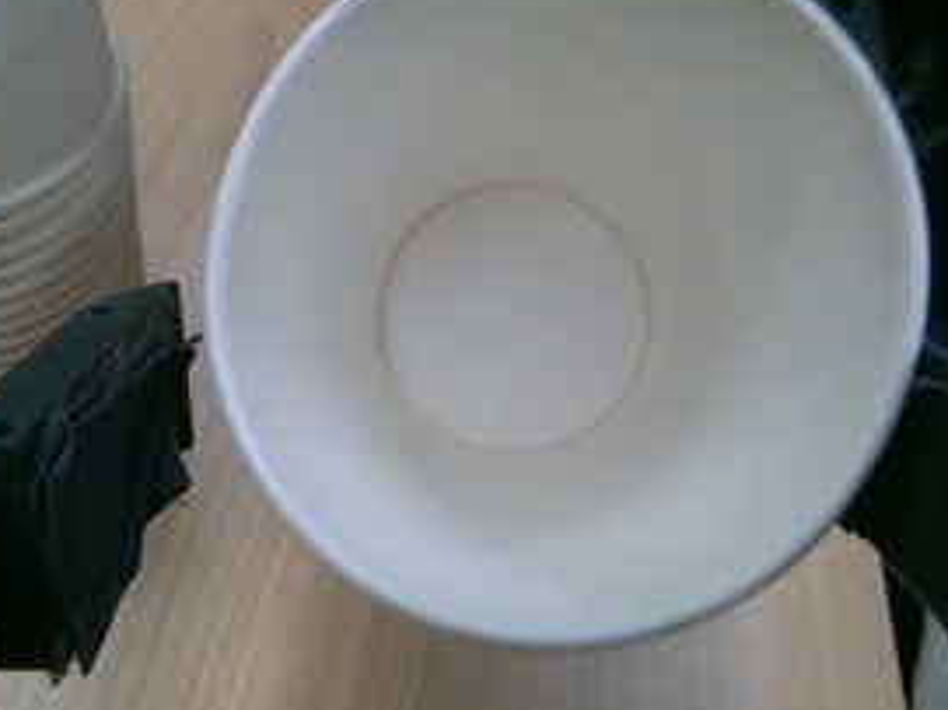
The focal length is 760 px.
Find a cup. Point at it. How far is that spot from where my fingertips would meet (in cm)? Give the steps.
Where the fingertips would meet: pixel (477, 365), depth ≈ 11.4 cm
Cup: pixel (568, 246), depth ≈ 11.0 cm
Ahead = object depth - fingertip depth = 11.0 - 11.4 = -0.4 cm
Right of the fingertips ≈ 1.3 cm
Down from the fingertips ≈ -1.7 cm
Straight-line distance = sqrt(ahead^2 + right^2 + down^2) = sqrt((-0.4)^2 + 1.3^2 + (-1.7)^2) = 2.2 cm
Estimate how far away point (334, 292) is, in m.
0.10
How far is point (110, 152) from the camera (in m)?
0.14
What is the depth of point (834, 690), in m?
0.21
